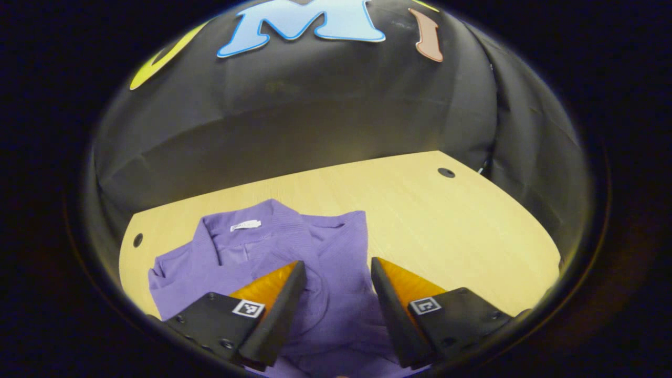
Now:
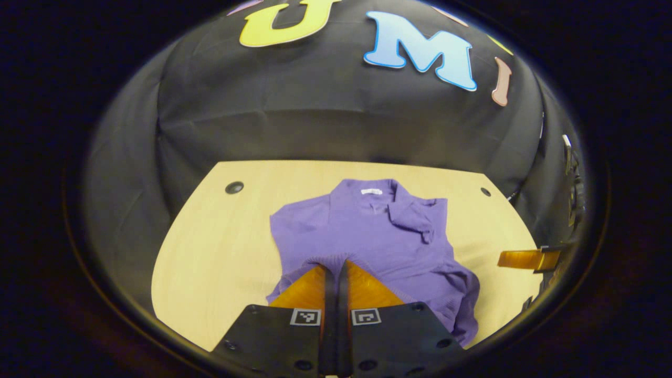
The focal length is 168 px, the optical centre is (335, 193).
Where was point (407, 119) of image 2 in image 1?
[285, 104]
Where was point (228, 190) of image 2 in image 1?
[135, 243]
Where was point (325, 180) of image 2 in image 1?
[200, 218]
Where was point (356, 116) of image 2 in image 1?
[217, 124]
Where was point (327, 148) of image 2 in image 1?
[204, 175]
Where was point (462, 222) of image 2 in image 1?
[413, 241]
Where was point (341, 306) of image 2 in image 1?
on the gripper
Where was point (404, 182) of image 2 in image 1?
[302, 196]
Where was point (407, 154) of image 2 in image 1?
[307, 153]
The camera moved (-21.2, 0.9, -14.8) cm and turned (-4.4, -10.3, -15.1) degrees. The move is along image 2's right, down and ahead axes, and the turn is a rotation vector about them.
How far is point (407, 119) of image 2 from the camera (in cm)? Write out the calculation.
Same point in image 1: (285, 104)
Lens distortion: too large to triangulate
Depth by eye: about 43.3 cm
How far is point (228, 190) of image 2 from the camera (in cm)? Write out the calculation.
Same point in image 1: (135, 243)
Lens distortion: too large to triangulate
Depth by eye: about 40.6 cm
